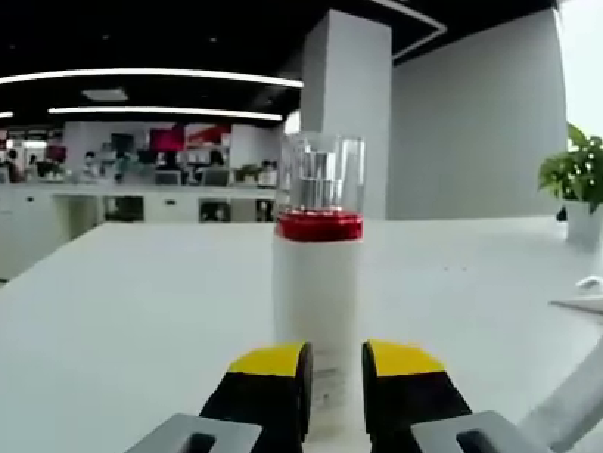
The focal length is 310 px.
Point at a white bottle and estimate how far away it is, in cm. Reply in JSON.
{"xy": [319, 230], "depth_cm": 13.5}
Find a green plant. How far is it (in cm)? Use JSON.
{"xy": [590, 171], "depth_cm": 69.0}
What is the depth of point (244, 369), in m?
0.083
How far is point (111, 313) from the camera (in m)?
0.251
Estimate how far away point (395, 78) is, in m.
4.009
